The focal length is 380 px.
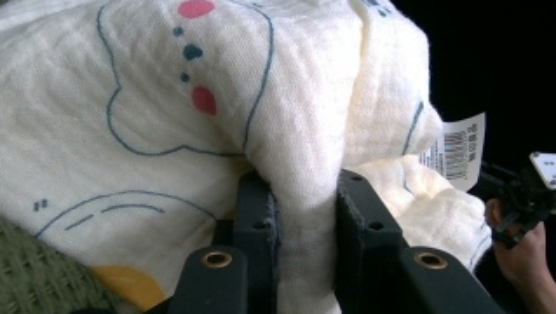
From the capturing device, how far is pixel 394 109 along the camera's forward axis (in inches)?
4.01

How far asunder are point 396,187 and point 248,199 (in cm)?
6.2

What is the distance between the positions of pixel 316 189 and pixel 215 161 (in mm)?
28

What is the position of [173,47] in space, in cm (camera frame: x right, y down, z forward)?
(-2.4, -2.5, 8.7)

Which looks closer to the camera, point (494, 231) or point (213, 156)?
point (213, 156)

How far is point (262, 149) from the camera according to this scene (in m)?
0.086

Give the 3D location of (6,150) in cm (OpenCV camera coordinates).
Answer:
(-6.6, -0.1, 8.9)

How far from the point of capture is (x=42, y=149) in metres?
0.091

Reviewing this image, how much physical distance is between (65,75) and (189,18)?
0.033 meters

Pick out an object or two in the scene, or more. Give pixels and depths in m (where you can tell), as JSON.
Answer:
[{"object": "little white tag", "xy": [455, 150]}, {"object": "cloth", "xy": [159, 105], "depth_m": 0.092}]

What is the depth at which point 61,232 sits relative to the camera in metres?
0.092

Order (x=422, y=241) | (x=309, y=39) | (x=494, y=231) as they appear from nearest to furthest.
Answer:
(x=309, y=39) → (x=422, y=241) → (x=494, y=231)

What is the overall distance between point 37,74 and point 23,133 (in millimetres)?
15

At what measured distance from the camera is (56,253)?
24.0 cm

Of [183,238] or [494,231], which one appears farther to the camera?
[494,231]

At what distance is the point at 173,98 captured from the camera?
0.091 metres

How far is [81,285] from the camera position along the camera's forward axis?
240 mm

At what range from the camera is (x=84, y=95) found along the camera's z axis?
0.294 feet
